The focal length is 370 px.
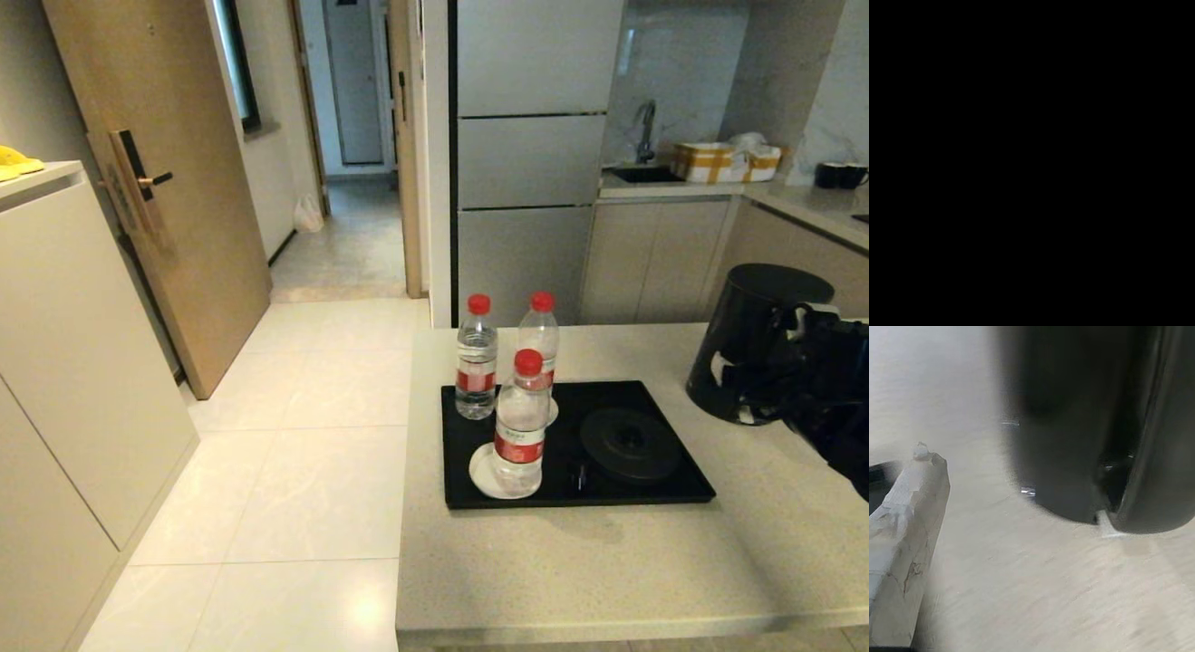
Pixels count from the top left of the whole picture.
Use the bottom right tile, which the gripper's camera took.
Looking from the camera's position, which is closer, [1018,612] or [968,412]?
[1018,612]

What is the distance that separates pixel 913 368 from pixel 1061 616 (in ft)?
0.858

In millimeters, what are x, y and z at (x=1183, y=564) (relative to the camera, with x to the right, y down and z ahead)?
(98, 49, 230)

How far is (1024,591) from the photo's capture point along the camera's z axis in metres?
0.228

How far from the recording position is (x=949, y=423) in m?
0.308

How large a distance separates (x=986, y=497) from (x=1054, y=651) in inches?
4.52

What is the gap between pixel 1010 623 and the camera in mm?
218

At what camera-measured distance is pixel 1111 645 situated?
0.679 ft

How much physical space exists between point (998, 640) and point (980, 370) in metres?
0.238

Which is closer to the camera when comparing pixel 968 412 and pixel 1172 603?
pixel 1172 603

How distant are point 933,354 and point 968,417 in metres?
0.091

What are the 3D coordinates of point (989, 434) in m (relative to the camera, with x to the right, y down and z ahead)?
(-0.034, -0.044, 0.299)

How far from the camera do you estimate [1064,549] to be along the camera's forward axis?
24.1 cm

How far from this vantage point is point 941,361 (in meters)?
0.351

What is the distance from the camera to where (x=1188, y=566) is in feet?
0.750

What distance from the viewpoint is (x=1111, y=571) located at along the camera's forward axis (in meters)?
0.231

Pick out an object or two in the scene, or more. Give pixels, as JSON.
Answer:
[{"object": "kettle", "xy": [1145, 399]}]

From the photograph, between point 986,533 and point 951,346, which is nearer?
point 986,533
